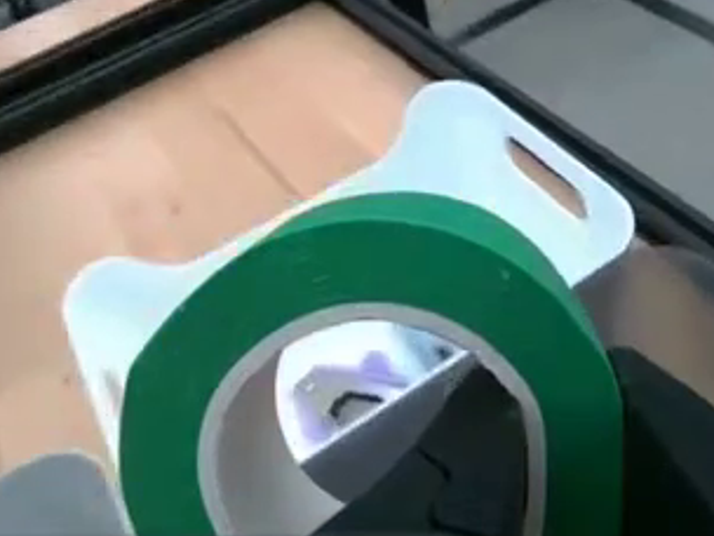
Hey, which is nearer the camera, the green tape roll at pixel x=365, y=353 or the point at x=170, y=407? point at x=170, y=407
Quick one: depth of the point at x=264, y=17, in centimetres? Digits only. 58.1
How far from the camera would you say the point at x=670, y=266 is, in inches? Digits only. 9.8
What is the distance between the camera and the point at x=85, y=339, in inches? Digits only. 11.7
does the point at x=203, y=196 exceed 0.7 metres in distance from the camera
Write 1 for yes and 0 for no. 0
